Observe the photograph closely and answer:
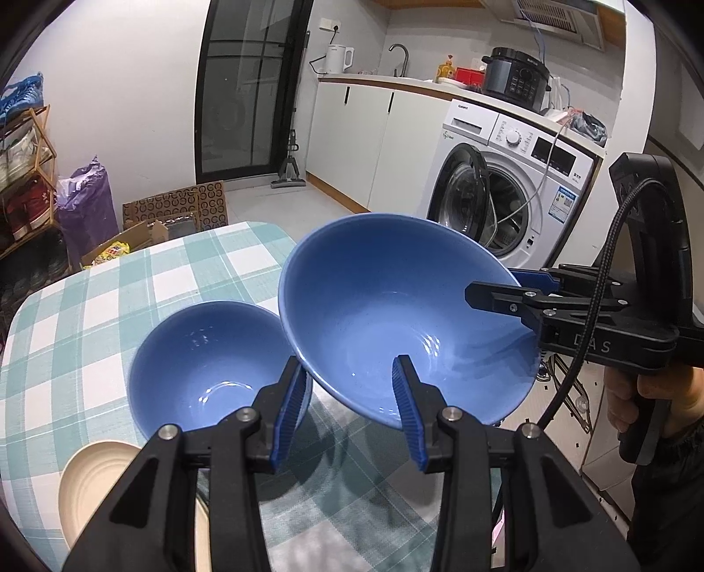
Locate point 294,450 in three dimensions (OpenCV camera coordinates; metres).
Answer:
(-0.058, 0.165, 0.244)

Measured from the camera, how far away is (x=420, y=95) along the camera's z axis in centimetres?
100.9

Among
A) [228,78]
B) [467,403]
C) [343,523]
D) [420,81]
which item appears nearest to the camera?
[467,403]

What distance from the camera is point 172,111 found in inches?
28.55

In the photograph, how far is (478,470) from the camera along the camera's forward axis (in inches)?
2.07

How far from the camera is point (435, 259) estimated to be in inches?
8.61

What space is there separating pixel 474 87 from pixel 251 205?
1.494 meters

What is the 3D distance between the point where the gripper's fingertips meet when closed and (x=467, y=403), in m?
0.085

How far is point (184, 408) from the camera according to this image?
222 millimetres

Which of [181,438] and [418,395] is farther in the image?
[418,395]

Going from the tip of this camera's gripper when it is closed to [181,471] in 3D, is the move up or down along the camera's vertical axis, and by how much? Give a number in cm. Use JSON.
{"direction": "down", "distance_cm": 1.7}

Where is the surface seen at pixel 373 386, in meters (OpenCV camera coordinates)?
(0.017, 0.066, 0.181)

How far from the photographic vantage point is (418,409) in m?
0.082

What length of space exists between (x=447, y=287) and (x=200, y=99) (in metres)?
1.859

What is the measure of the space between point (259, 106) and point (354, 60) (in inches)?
31.30

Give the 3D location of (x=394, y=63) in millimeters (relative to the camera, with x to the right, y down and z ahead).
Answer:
(339, -1772, 1504)

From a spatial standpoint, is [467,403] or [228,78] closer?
[467,403]

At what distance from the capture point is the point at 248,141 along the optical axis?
5.279 ft

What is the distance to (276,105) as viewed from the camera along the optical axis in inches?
60.24

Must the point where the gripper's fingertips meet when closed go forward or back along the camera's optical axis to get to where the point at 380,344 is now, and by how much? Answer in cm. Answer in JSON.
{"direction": "forward", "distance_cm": 7.6}

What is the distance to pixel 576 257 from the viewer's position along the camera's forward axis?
2.261ft

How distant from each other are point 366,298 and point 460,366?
93 mm

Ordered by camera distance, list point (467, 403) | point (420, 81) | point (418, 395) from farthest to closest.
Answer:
point (420, 81) → point (467, 403) → point (418, 395)

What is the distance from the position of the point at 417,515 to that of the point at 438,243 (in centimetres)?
27.3

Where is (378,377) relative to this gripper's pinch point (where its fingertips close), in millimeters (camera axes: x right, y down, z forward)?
(21, 27, 57)

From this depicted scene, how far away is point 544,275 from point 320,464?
0.890ft

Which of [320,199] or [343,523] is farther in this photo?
[320,199]
